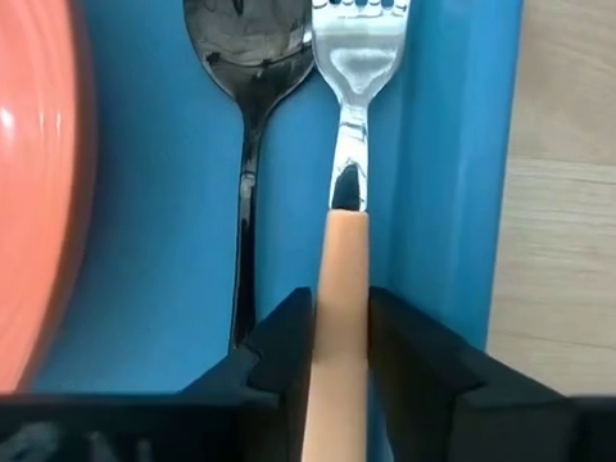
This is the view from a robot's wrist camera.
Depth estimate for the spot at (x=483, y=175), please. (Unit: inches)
3.5 in
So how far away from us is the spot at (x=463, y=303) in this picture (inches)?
3.5 in
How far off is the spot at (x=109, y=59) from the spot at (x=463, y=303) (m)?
0.120 m
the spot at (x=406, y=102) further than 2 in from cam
Yes
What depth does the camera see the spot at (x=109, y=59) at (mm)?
124 mm
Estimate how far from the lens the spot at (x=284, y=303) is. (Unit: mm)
93 mm
